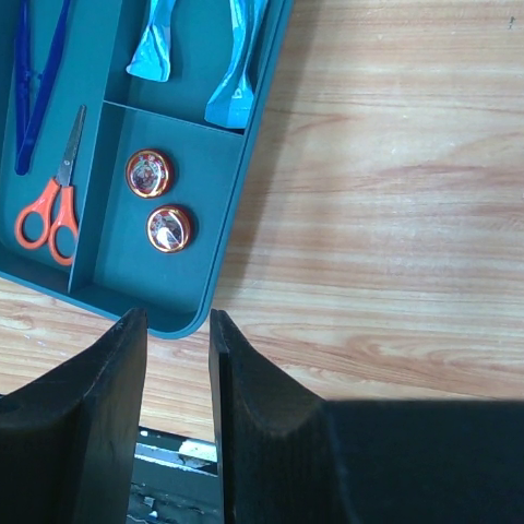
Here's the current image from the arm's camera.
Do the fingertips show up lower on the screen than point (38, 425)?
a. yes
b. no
b
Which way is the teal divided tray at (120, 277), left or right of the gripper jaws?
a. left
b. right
a
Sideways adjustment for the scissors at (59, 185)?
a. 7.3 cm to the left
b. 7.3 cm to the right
a
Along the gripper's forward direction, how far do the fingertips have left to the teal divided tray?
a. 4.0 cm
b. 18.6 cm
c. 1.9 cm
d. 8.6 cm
d
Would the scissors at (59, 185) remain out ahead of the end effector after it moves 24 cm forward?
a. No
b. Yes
a
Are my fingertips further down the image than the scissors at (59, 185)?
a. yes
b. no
a
